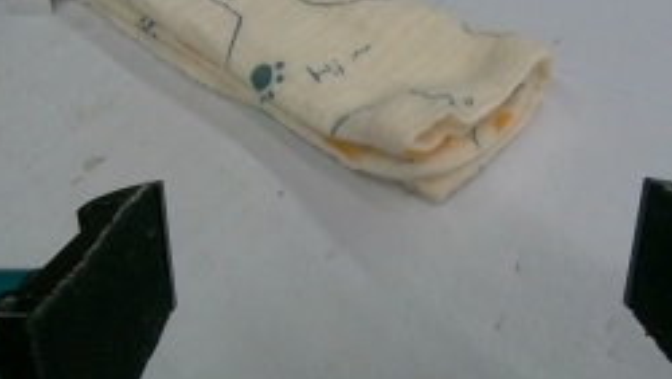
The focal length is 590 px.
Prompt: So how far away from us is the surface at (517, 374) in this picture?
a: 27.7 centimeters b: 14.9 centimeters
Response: b: 14.9 centimeters

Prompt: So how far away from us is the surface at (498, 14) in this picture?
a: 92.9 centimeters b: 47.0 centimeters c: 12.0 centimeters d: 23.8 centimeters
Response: d: 23.8 centimeters

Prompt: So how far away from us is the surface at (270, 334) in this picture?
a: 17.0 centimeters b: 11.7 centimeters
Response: a: 17.0 centimeters

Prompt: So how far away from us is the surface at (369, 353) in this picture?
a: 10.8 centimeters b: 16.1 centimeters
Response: b: 16.1 centimeters

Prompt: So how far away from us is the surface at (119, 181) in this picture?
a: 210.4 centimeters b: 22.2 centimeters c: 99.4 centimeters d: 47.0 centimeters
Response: b: 22.2 centimeters

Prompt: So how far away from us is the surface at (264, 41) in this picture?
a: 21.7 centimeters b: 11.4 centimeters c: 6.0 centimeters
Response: a: 21.7 centimeters

